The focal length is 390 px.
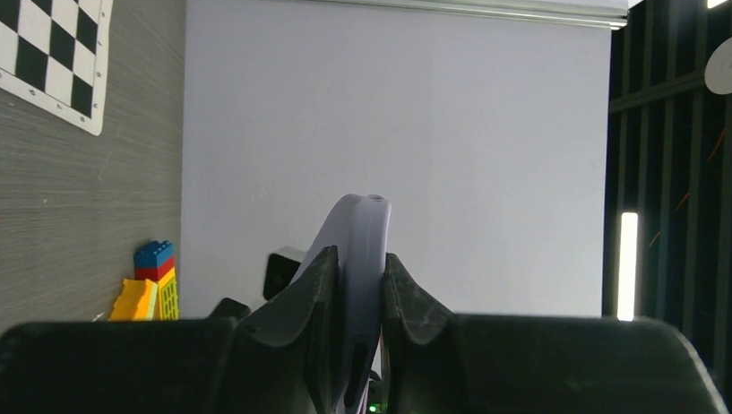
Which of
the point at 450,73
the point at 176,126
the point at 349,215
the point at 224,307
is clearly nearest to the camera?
the point at 349,215

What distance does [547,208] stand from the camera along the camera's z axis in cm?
87.7

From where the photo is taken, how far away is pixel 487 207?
0.86 meters

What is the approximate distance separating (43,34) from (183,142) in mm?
409

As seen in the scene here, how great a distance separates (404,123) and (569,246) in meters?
0.47

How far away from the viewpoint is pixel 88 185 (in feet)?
1.42

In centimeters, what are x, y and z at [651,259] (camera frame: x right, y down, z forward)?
(158.8, 29.1, 213.7)

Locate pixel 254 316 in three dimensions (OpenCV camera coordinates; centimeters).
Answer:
(-2.4, 2.3, 8.1)

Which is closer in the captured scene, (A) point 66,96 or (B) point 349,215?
(B) point 349,215

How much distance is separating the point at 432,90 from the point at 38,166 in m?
0.69

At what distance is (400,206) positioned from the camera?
82.7 cm

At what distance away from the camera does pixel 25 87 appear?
33.4cm

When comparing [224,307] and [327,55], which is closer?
[224,307]

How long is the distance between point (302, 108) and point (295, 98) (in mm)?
26

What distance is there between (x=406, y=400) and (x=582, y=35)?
3.427 feet

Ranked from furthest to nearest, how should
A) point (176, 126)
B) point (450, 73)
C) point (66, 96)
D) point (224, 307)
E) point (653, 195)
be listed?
point (653, 195) → point (450, 73) → point (176, 126) → point (66, 96) → point (224, 307)

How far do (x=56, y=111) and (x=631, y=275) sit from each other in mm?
2704

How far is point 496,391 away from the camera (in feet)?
0.10

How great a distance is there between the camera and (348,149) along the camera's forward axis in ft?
2.65

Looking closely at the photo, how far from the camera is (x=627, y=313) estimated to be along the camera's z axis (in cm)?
229.0

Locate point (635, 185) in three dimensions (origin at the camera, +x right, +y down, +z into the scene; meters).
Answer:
(1.591, -0.130, 2.274)

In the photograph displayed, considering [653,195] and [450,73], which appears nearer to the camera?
[450,73]

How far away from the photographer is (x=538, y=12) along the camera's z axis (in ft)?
2.73
